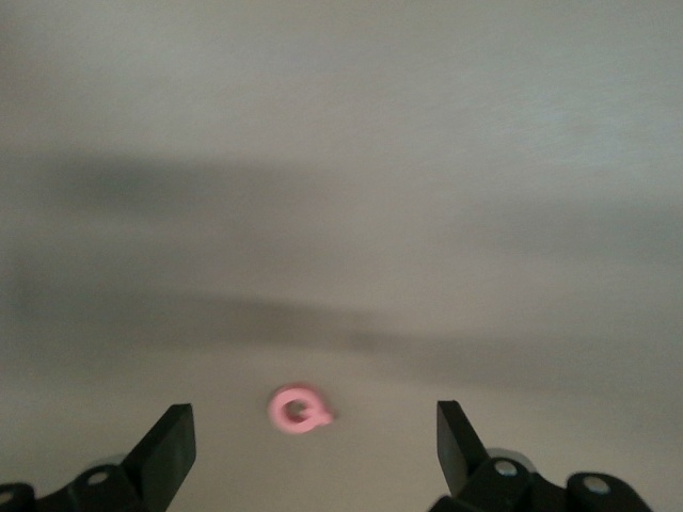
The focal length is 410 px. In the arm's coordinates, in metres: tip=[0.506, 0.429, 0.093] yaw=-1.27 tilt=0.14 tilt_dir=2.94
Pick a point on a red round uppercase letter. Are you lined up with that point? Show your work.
Red round uppercase letter: pixel (297, 410)
Going straight down, the gripper lands at: (335, 317)
Error right in the image ≈ -0.025 m
Error up in the image ≈ -0.064 m
Image right, in the arm's axes = (cos(yaw), sin(yaw)) = (cos(-1.27), sin(-1.27)) = (0.296, -0.955)
Image up, in the arm's axes = (-sin(yaw), cos(yaw)) = (0.955, 0.296)
Move = error right × image right + error up × image up = -0.025 × (0.296, -0.955) + (-0.064) × (0.955, 0.296) = (-0.069, 0.005) m
New position = tip + move = (0.506, 0.429) + (-0.069, 0.005) = (0.437, 0.434) m
Length of the move = √((-0.069)² + 0.005²) = 0.069 m
Lined up (within 0.02 m)? 0.069 ≥ 0.02, so no
